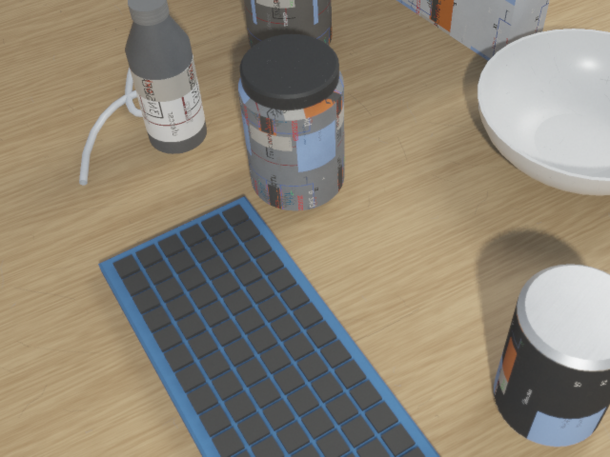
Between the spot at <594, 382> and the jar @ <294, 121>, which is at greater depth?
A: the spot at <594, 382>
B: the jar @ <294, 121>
B: the jar @ <294, 121>
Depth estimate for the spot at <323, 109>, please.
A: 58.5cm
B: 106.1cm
A: 58.5cm
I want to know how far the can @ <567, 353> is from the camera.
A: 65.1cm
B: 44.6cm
B: 44.6cm
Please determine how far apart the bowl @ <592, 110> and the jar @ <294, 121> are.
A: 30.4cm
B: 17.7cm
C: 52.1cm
A: 30.4cm
